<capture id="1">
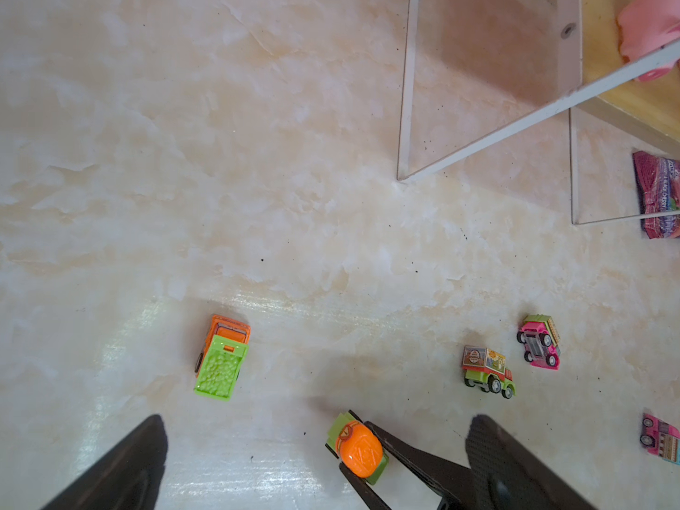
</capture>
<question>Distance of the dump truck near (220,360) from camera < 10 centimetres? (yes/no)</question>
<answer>No</answer>
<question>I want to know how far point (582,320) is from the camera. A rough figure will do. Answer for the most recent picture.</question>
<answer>44 centimetres</answer>
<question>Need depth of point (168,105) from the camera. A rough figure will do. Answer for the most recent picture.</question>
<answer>23 centimetres</answer>
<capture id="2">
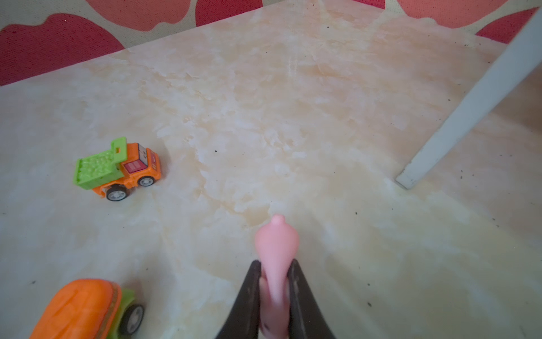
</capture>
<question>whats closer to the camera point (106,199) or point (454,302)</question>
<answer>Point (454,302)</answer>
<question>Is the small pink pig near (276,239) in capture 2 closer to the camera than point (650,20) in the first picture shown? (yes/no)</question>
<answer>Yes</answer>
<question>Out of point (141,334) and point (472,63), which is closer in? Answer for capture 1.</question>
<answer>Point (141,334)</answer>
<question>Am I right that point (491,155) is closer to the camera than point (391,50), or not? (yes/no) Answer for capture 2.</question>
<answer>Yes</answer>
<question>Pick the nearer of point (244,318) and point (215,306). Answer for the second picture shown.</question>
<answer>Point (244,318)</answer>
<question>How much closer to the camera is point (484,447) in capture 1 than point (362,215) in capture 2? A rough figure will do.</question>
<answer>5 centimetres</answer>
